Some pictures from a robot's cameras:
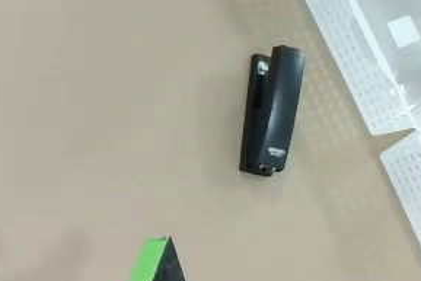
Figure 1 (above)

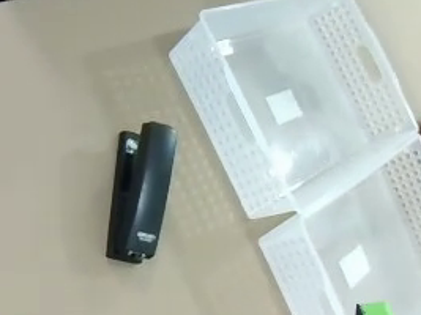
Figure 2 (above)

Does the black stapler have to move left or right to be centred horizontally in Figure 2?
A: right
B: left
A
